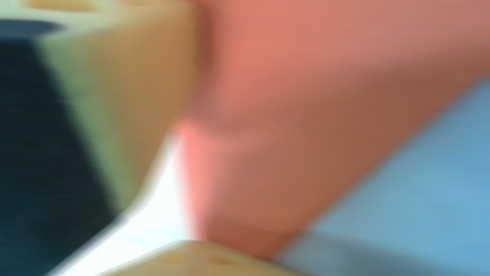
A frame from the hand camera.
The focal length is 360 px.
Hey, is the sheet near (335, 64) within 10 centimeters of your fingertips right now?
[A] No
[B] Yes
B

